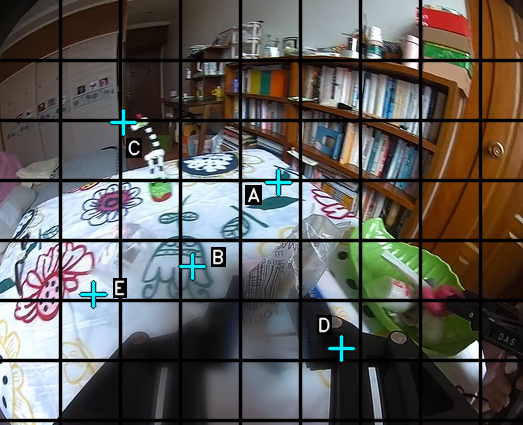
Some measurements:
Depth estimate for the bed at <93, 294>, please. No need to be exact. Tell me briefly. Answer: Estimated at 21 cm.
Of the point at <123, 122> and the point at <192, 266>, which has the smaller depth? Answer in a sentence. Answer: The nearer one is the point at <192, 266>.
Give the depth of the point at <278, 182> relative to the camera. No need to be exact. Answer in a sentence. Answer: Its depth is about 47 cm.
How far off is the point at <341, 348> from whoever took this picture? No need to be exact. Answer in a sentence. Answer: I'd estimate 6 cm.
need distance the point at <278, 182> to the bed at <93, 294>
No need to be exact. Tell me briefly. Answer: Around 41 cm.
